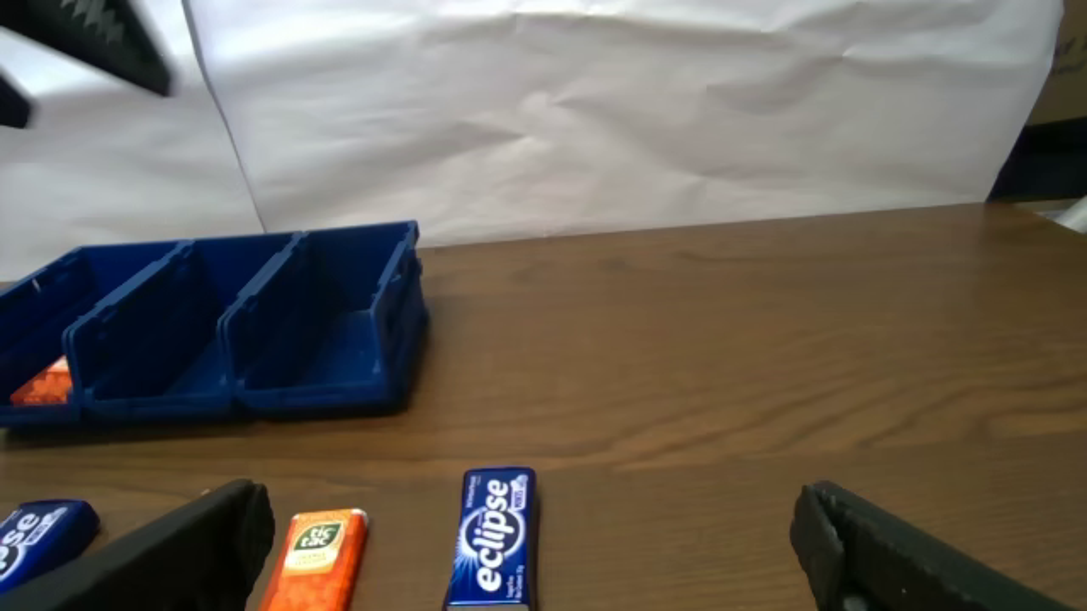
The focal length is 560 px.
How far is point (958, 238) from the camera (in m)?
0.552
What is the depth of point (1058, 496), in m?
0.286
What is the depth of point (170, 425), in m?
0.385
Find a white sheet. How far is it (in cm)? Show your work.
Pixel: (593, 102)
Opposite edges: (235, 123), (1025, 123)
Apparent size = 1025 − 235 = 790 px
Physical size ≈ 79.9 cm
Distance = focal length × physical size / apparent size = 560 × 79.9 / 790 = 56.6 cm
